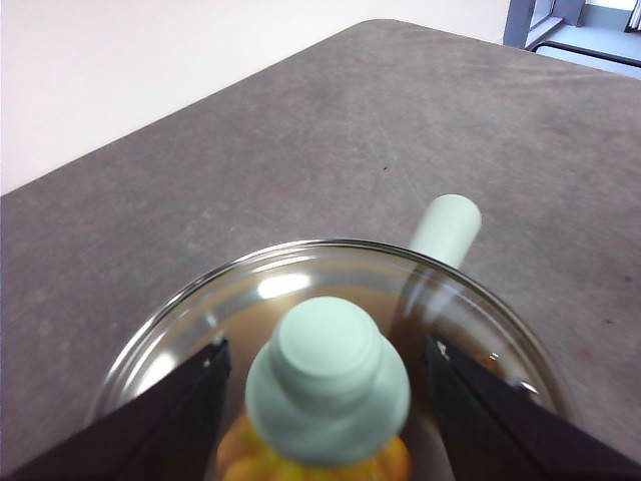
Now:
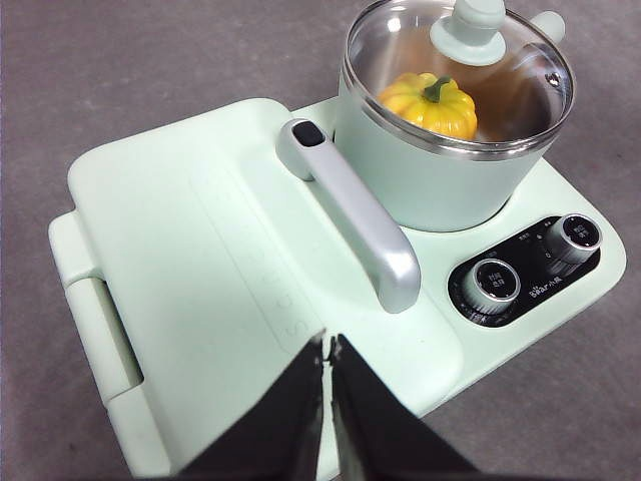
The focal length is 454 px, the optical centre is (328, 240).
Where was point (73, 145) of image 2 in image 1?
out of view
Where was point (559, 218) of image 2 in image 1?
out of view
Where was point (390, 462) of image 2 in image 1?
on the gripper
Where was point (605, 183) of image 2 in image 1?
[616, 378]
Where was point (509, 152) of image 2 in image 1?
out of view
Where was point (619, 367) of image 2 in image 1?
out of view
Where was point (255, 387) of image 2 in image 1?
out of view
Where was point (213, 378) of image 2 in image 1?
out of view
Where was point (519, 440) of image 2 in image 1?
out of view
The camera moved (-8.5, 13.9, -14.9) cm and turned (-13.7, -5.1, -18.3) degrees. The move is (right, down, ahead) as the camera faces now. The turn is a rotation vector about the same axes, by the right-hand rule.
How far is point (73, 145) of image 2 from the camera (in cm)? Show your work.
Same point in image 1: out of view, so can't triangulate
Depth ≈ 42.3 cm
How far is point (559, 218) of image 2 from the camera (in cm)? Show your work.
Same point in image 1: out of view, so can't triangulate
Depth ≈ 33.9 cm
